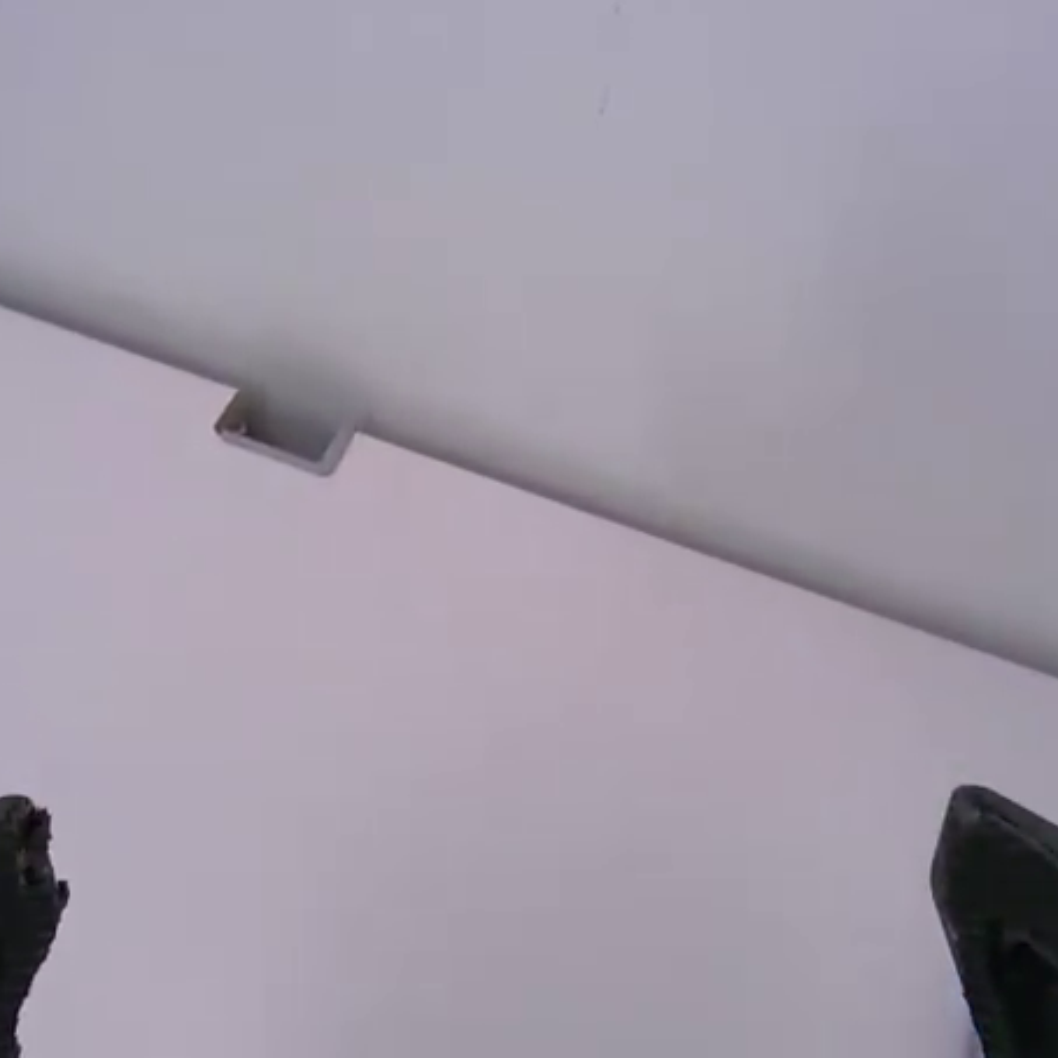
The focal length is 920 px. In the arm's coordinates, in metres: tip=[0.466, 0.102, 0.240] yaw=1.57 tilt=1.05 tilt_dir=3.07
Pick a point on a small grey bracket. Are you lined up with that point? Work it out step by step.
Small grey bracket: pixel (294, 439)
Where the gripper would land, going straight down: (417, 1037)
Gap right in the image ≈ -0.074 m
Gap up in the image ≈ 0.280 m
Image right, in the arm's axes = (cos(yaw), sin(yaw)) = (cos(1.57), sin(1.57)) = (0.001, 1.000)
Image up, in the arm's axes = (-sin(yaw), cos(yaw)) = (-1.000, 0.001)
Move = gap right · image right + gap up · image up = -0.074 · (0.001, 1.000) + 0.280 · (-1.000, 0.001) = (-0.280, -0.074) m
Target = tip + move = (0.466, 0.102) + (-0.280, -0.074) = (0.186, 0.028) m
Distance to move = √((-0.280)² + (-0.074)²) = 0.290 m
Lined up (within 0.02 m)? 0.290 ≥ 0.02, so no
